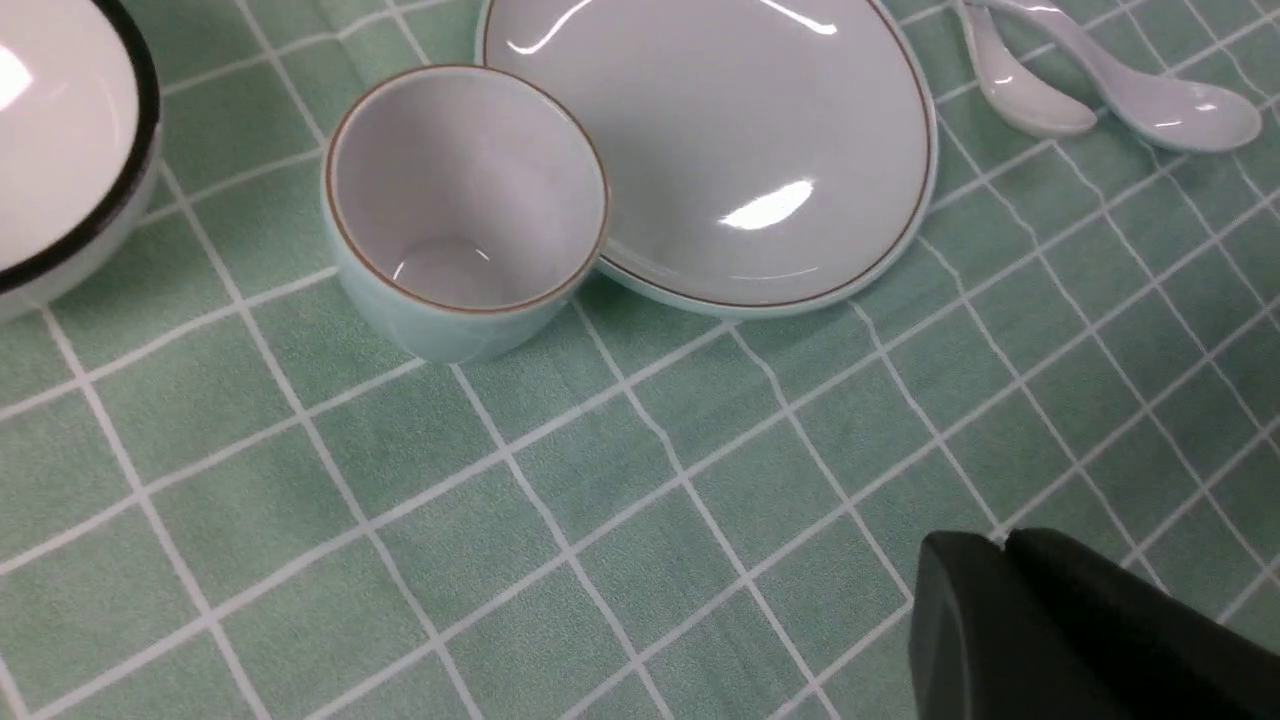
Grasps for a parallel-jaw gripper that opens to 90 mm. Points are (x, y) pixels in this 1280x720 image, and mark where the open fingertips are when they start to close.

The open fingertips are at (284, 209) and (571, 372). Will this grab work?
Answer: Yes

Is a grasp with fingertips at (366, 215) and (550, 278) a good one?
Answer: No

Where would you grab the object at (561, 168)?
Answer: [[293, 205], [615, 272]]

